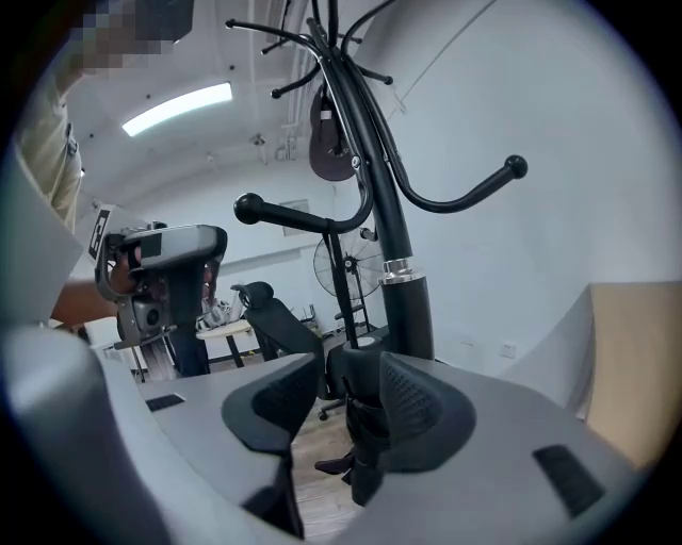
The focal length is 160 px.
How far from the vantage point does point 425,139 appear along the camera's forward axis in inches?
32.90

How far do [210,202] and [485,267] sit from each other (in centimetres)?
339.3

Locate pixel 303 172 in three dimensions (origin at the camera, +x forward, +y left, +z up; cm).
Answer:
(254.9, 73.2, 181.3)

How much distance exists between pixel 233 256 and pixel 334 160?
8.059ft

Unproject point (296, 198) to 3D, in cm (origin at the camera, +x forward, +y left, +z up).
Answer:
(251.7, 80.2, 128.6)

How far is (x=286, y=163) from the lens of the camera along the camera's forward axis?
8.002 feet

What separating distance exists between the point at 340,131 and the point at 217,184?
112.87 inches

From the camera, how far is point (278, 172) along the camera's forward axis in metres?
2.400

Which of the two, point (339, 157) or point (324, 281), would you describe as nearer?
point (339, 157)

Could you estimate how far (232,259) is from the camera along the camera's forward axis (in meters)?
2.173

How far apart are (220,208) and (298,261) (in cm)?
156.9

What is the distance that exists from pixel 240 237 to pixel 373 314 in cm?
230.4

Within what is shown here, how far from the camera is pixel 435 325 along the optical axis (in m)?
1.137

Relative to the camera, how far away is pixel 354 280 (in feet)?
6.141

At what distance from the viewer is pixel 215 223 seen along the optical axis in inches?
81.29

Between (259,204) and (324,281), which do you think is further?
(324,281)

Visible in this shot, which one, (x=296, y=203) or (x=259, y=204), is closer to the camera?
(x=259, y=204)

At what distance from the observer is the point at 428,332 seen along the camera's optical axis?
0.493 feet

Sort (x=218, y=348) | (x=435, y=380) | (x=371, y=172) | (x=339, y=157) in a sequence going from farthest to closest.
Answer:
(x=218, y=348) > (x=339, y=157) > (x=371, y=172) > (x=435, y=380)

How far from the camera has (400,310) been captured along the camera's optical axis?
0.487ft

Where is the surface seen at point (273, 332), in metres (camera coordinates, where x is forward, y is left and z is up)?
(0.689, 0.329, -0.272)

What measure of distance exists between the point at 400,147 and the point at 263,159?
2.298 meters

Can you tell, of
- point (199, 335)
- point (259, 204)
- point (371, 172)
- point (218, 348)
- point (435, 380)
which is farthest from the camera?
point (218, 348)
